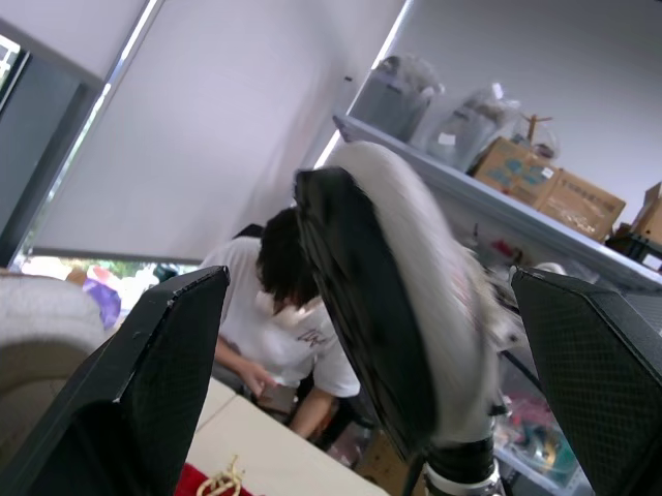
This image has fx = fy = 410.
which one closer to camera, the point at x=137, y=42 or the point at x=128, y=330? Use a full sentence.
In the depth comparison of the point at x=137, y=42 and the point at x=128, y=330, the closer one is the point at x=128, y=330.

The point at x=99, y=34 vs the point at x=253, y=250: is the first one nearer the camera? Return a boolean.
True

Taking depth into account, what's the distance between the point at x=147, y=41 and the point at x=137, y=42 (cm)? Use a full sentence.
The straight-line distance between the point at x=147, y=41 and the point at x=137, y=42 is 2.4 centimeters.

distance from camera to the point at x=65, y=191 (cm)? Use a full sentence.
Seen from the camera, the point at x=65, y=191 lies at a depth of 88.0 centimeters.

